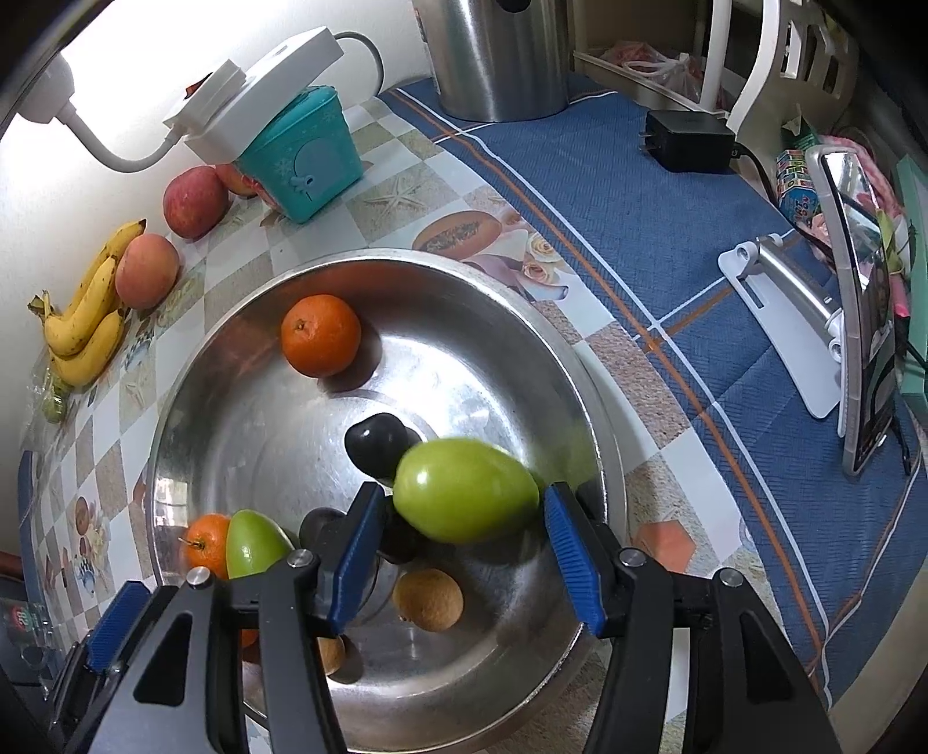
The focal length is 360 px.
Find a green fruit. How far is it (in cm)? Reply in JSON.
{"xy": [459, 490], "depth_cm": 10.7}
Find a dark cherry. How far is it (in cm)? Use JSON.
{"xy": [378, 441], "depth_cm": 13.7}
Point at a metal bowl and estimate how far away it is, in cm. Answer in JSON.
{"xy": [456, 354], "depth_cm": 16.2}
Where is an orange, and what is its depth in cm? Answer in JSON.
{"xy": [320, 333], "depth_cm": 14.6}
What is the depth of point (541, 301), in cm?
16.7
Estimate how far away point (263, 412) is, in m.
0.174
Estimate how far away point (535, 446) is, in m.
0.140
